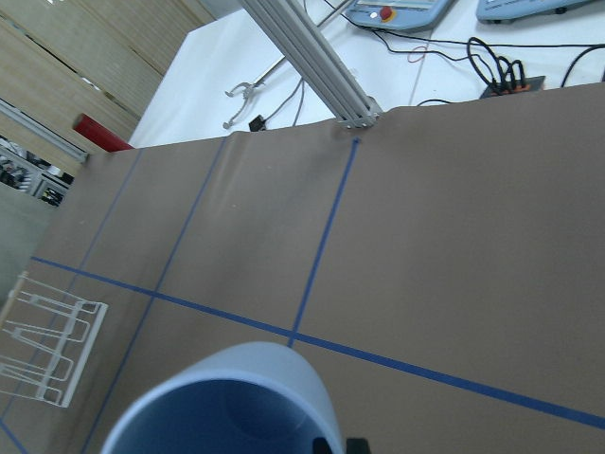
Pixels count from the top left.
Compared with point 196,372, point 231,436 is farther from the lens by seventy-two millimetres.
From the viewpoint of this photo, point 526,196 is five hundred fifty-four millimetres away.
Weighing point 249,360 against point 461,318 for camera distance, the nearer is point 249,360.
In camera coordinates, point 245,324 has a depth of seven hundred thirteen millimetres.
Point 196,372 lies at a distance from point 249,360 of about nineteen millimetres.
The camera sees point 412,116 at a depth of seven hundred thirty-one millimetres.
